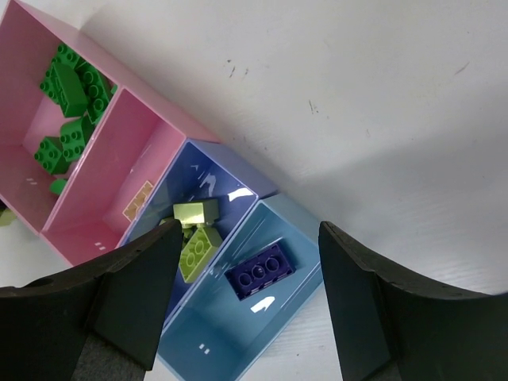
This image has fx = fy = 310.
Measure the sideways offset of the light-blue tray at (230, 329) from the jaws.
26 mm left
How deep is the light-blue tray at (230, 329) relative to the fingertips, in the gripper's pointing direction?
Approx. 14 mm
left/right distance from the fingertips to the dark blue brick at (259, 271)
4 mm right
Is the dark blue brick at (259, 271) still farther away than 100 mm along the line the tool tip is pointing? (yes/no)
No
